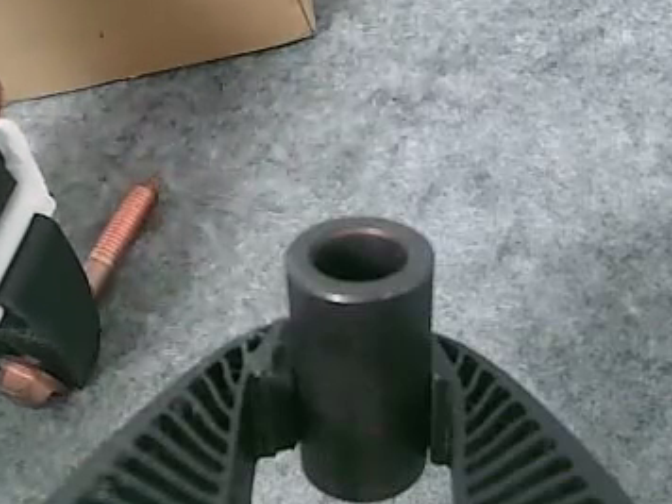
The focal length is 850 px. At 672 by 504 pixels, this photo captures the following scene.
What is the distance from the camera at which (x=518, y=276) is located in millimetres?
240

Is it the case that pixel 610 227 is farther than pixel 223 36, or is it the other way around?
pixel 223 36

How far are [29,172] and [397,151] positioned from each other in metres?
0.109

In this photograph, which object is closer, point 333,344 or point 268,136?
point 333,344

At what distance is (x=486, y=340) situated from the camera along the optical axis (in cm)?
23.5

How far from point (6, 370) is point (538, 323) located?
144mm

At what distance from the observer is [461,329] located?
0.238m

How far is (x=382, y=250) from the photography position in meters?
0.124

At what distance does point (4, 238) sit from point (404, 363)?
12.7 cm

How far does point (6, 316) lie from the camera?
0.213 m

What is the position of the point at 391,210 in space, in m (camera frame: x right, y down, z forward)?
(0.017, -0.013, 0.260)

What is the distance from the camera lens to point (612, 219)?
240 millimetres

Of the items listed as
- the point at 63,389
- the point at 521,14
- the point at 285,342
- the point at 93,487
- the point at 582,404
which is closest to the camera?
the point at 93,487

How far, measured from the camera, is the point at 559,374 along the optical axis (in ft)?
0.740

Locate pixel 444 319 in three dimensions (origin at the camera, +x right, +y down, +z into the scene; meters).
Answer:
(0.031, 0.019, 0.241)

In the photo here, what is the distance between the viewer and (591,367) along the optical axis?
0.736ft

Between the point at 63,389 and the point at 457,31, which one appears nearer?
the point at 63,389

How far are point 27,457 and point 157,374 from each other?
0.042m

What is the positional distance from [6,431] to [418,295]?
18.7cm

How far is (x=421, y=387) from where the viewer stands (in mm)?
123

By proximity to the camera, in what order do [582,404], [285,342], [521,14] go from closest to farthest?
[285,342] < [582,404] < [521,14]

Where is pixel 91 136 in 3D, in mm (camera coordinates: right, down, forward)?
(-84, -40, 303)

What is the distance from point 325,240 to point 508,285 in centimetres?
12.8
